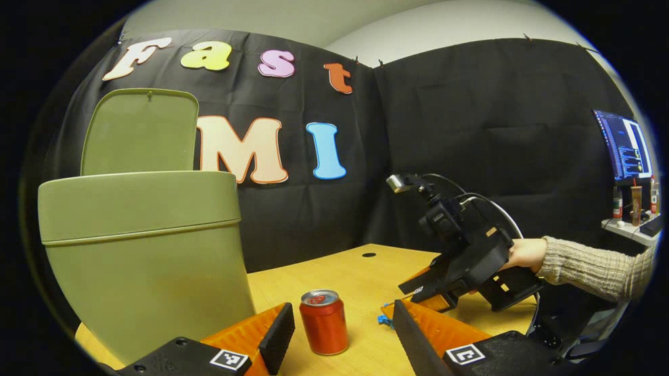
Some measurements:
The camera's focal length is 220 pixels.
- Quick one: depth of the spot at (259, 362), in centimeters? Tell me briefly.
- The spot at (259, 362) sits 6.1 centimeters from the camera.
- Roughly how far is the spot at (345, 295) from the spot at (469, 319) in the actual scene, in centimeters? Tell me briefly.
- Going straight from the spot at (345, 295) to the spot at (469, 319) covers 30.1 centimeters.
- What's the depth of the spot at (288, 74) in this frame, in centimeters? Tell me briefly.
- From the viewpoint of this photo, the spot at (288, 74) is 89.8 centimeters away.
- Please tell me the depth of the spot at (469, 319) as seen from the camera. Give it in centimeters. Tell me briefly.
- The camera is separated from the spot at (469, 319) by 27.9 centimeters.
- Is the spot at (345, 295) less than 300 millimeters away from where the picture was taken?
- No.
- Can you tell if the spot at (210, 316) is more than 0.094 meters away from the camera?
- Yes.
